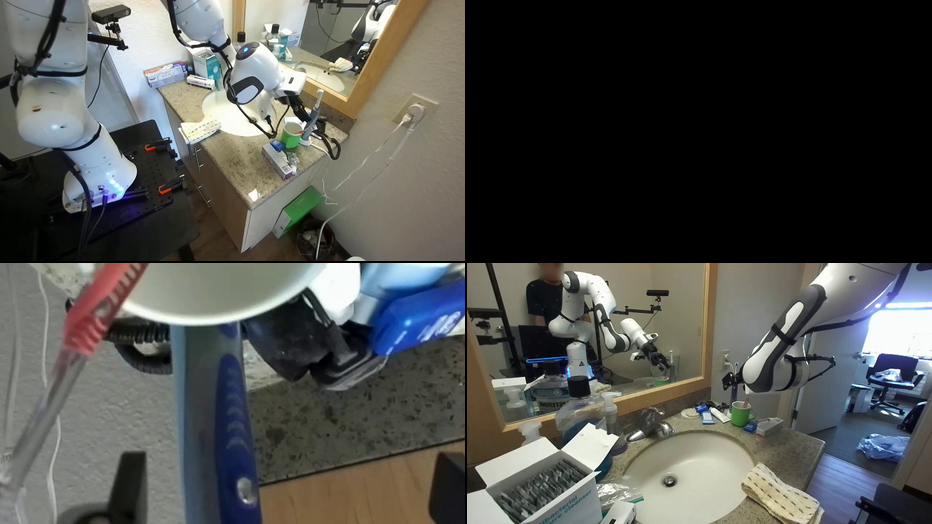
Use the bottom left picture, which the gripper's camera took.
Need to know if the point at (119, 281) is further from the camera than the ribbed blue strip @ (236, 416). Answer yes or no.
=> no
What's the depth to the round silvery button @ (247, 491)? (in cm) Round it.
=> Its depth is about 17 centimeters.
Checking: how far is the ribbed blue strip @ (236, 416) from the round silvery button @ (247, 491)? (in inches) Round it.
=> Roughly 1 inch.
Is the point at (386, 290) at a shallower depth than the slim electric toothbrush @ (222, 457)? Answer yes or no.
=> no
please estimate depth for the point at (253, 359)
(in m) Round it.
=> The camera is 0.38 meters from the point at (253, 359).
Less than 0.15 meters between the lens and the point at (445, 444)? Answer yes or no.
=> no
